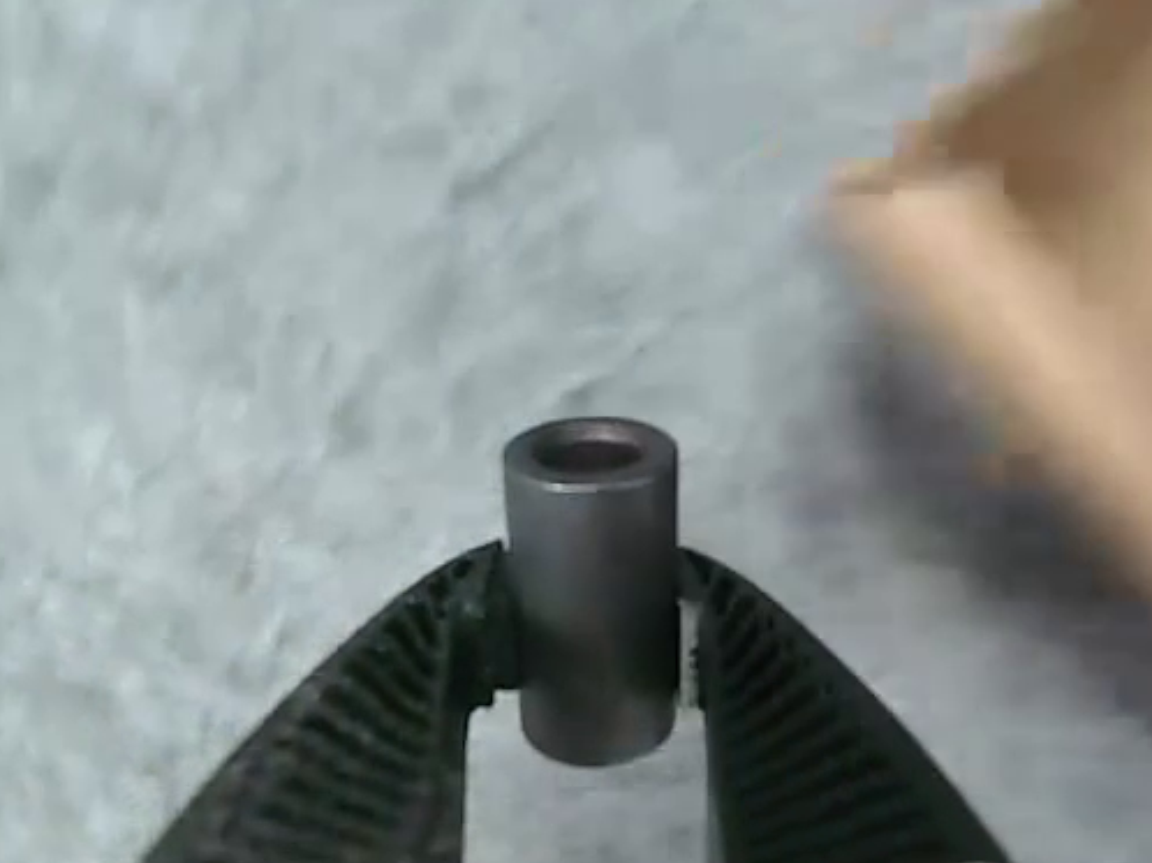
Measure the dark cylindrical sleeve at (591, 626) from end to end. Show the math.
True size ≈ 4.2 cm
Opposite edges: (591, 417), (591, 766)
Size in pixels = 766 - 417 = 349 px
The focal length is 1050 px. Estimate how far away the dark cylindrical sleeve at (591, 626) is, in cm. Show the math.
Depth = focal length * true size / size in pixels = 1050 * 4.2 / 349 = 12.6 cm
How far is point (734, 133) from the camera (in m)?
0.15
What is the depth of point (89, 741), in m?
0.17
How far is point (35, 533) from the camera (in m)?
0.16
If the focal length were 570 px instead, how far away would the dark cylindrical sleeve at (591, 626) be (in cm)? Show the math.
Depth = focal length * true size / size in pixels = 570 * 4.2 / 349 = 6.9 cm
